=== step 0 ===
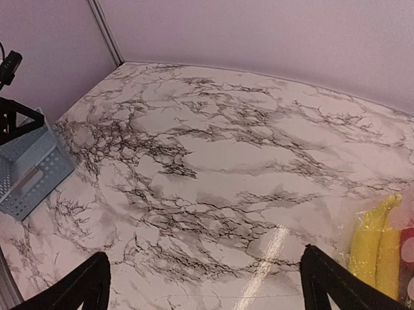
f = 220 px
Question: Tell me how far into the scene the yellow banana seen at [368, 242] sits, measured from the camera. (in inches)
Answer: Somewhere near 8.3in.

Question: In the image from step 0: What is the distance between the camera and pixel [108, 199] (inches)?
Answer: 14.5in, roughly.

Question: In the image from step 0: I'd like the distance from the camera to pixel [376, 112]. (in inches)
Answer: It's about 14.2in away.

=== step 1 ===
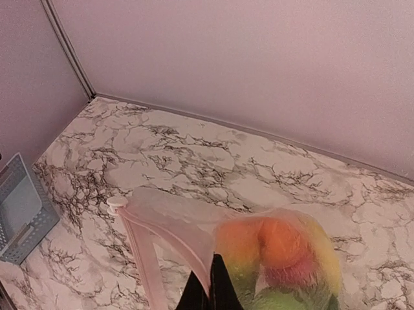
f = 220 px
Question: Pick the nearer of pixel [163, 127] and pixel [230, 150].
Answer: Looks like pixel [230, 150].

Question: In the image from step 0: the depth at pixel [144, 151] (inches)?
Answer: I'd say 16.9in.

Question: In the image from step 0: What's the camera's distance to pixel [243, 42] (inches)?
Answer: Maybe 19.8in.

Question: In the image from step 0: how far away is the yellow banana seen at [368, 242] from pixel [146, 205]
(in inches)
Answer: approx 12.9in

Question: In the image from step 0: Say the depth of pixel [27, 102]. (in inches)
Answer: Around 22.5in.

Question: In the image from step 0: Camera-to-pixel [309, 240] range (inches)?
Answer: Somewhere near 10.1in.

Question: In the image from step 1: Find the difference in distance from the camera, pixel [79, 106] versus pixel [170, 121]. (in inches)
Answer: It's 7.7in deeper.

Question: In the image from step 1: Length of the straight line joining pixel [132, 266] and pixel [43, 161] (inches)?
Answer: Best guess: 19.4in.

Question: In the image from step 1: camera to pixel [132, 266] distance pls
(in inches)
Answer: Around 15.2in.

